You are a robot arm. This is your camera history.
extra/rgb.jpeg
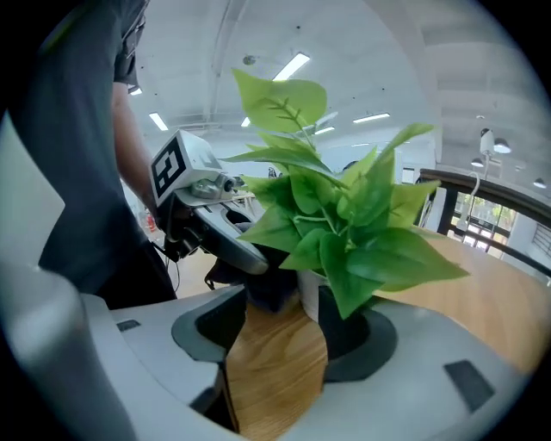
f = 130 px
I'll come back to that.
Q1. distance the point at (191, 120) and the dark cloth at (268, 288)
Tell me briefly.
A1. It comes to 529 cm.

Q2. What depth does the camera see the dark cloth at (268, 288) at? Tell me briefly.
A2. Roughly 14 cm from the viewpoint.

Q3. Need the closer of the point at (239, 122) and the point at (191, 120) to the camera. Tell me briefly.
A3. The nearer one is the point at (191, 120).

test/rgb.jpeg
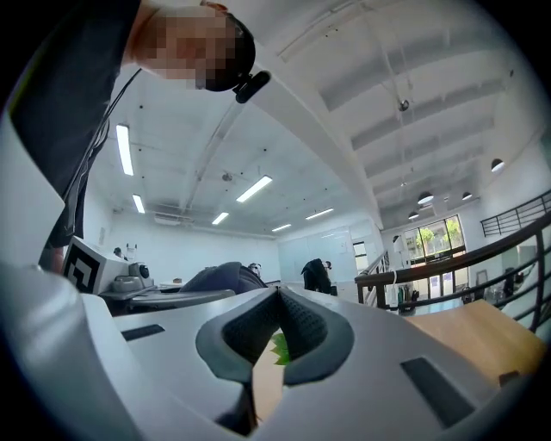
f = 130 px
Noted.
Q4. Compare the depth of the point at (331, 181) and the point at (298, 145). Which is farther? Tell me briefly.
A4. Farther: the point at (331, 181)

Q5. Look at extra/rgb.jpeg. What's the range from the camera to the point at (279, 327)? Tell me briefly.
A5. 14 cm from the camera.

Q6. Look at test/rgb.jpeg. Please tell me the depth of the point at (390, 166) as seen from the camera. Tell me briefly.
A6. Roughly 301 cm from the viewpoint.

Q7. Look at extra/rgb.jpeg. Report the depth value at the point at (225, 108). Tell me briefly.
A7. 316 cm from the camera.

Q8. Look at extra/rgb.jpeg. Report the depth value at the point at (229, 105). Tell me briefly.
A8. About 311 cm from the camera.

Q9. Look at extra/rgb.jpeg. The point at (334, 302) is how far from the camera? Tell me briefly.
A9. The depth is 6 cm.

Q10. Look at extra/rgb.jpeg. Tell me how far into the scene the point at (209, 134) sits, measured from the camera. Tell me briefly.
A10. Depth: 386 cm.

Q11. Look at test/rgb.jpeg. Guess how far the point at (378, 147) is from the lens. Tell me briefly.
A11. 262 cm from the camera.

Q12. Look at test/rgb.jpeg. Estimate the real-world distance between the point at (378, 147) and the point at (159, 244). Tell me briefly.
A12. Close to 742 cm.

